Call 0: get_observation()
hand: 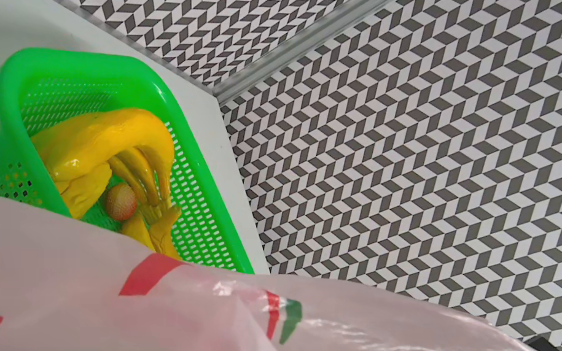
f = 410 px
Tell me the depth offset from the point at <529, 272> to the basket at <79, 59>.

Around -40.2 centimeters.

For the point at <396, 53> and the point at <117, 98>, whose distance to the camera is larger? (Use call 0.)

The point at <396, 53>.

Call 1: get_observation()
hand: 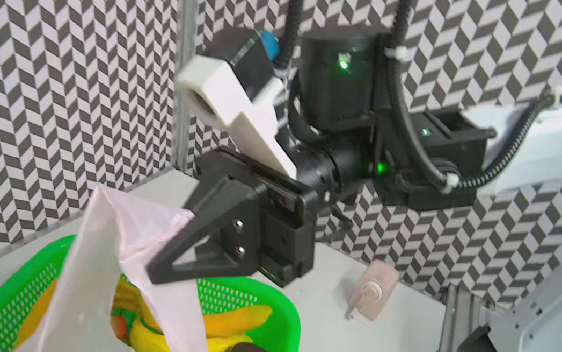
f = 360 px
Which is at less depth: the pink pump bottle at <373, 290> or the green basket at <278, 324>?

The green basket.

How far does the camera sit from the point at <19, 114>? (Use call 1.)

Around 55.9 centimeters.

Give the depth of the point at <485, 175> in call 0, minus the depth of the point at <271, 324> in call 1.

32.3 centimeters.

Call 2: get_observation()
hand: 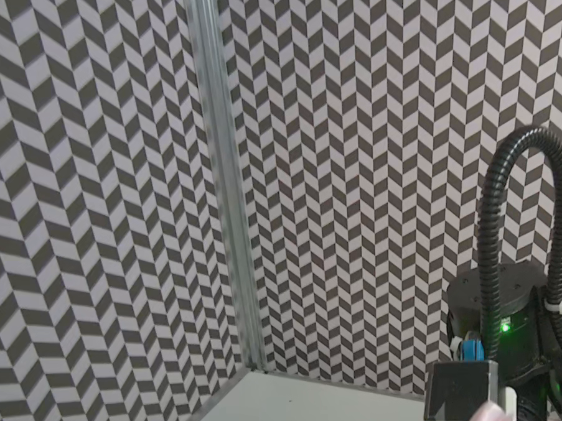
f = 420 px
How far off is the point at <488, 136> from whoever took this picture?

Around 57.9 centimeters.

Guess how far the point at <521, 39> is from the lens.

Around 53.2 centimeters.

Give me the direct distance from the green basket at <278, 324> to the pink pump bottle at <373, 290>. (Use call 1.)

Around 20.4 centimeters.

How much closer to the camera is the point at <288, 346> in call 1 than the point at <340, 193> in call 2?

29.2 centimeters.

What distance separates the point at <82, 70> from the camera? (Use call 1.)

Around 64.2 centimeters.

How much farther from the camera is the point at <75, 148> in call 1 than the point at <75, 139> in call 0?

33.9 centimeters.

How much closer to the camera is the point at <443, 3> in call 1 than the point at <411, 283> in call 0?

17.7 centimeters.

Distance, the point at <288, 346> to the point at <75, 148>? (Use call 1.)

Around 53.4 centimeters.

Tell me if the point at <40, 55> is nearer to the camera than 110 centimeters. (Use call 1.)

Yep.

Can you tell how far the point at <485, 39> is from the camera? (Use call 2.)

Around 55.5 centimeters.

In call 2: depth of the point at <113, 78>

Around 65.3 centimeters.

